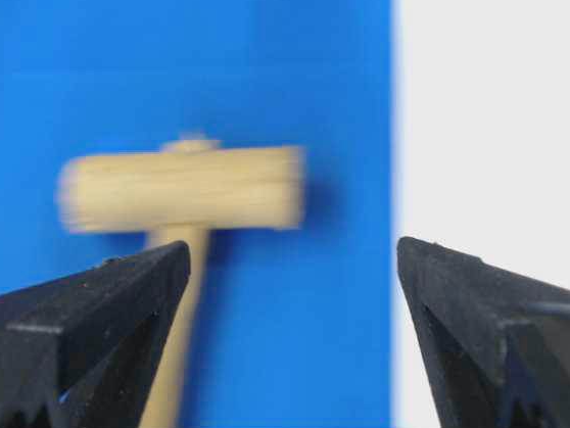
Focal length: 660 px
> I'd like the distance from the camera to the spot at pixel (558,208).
323 mm from the camera.
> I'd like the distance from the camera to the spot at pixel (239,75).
400 mm from the camera.
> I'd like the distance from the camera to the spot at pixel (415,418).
294 mm from the camera.
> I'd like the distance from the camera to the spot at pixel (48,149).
406 mm from the camera.
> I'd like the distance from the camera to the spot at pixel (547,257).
314 mm from the camera.
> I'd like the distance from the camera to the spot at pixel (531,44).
374 mm from the camera.
